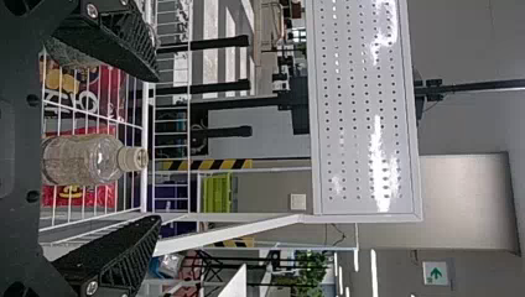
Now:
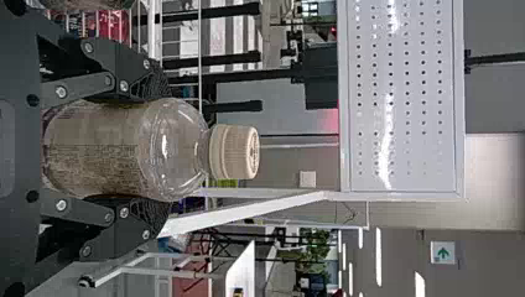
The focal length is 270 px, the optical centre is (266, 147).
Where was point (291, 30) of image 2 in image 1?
[282, 55]
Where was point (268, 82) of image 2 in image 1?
[256, 109]
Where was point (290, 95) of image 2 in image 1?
[278, 121]
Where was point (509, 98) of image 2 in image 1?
[486, 120]
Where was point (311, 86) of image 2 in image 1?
[298, 112]
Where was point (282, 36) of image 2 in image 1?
[274, 61]
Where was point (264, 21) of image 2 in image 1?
[255, 49]
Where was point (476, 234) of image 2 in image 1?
[466, 253]
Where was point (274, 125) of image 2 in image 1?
[264, 149]
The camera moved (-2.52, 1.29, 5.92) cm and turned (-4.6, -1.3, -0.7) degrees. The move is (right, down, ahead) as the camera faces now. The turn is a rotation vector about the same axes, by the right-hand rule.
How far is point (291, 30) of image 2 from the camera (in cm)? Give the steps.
Match in image 1: (282, 55)
Lens distortion: small
With the camera's turn undone = (282, 55) rotated by (4.6, 1.3, 0.7) degrees = (290, 30)
Disparity in x = 290 - 291 = -1 px, too small to triangulate
Depth by eye ≈ 790.1 cm
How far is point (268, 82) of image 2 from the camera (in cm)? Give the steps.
Match in image 1: (256, 109)
Lens distortion: small
With the camera's turn undone = (256, 109) rotated by (4.6, 1.3, 0.7) degrees = (263, 87)
Disparity in x = 263 - 268 = -5 px, too small to triangulate
Depth by eye ≈ 217.5 cm
